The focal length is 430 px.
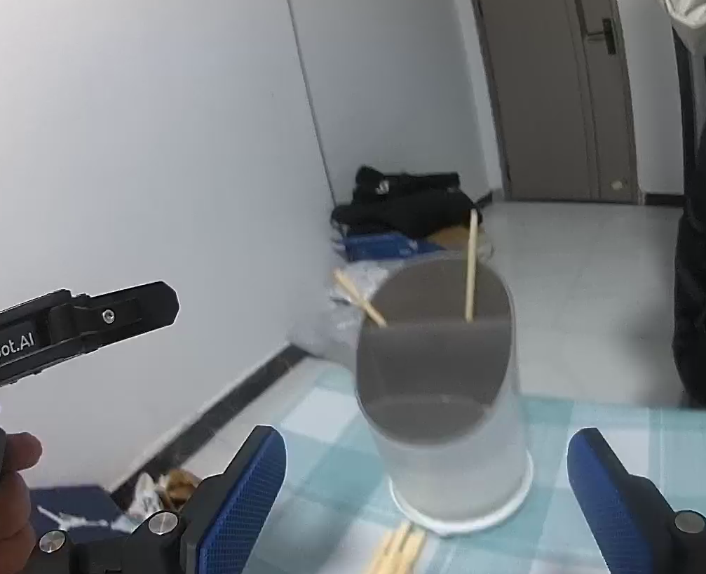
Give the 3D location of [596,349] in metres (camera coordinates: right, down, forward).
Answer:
(0.678, 0.170, 1.066)

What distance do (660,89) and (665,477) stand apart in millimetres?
2372

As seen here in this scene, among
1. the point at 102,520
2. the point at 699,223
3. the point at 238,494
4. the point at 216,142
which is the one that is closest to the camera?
the point at 238,494

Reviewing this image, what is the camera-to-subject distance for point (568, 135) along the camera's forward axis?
2.215m

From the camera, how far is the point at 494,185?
2633 millimetres

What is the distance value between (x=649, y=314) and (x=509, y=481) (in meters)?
1.187

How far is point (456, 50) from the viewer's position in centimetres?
221.4

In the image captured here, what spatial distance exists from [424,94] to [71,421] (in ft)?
6.551

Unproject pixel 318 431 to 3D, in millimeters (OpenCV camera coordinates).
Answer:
(-39, 151, 437)

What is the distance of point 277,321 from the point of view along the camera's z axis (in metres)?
1.389

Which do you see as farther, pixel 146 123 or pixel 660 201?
pixel 660 201

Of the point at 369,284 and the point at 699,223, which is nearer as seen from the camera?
the point at 699,223

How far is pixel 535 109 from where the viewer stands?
2.268 m

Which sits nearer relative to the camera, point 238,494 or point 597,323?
point 238,494

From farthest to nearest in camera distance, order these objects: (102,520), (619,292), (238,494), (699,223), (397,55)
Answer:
1. (397,55)
2. (619,292)
3. (102,520)
4. (699,223)
5. (238,494)

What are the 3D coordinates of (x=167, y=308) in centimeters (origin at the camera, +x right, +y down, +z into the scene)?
(-7.8, 0.8, 17.0)

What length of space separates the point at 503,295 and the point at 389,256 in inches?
48.74

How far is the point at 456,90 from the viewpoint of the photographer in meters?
2.241

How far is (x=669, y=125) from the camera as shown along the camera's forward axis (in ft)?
5.829

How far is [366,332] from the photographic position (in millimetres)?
309

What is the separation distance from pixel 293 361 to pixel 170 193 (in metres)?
0.669

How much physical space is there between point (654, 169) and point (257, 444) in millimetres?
2608

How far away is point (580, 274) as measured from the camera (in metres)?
1.499
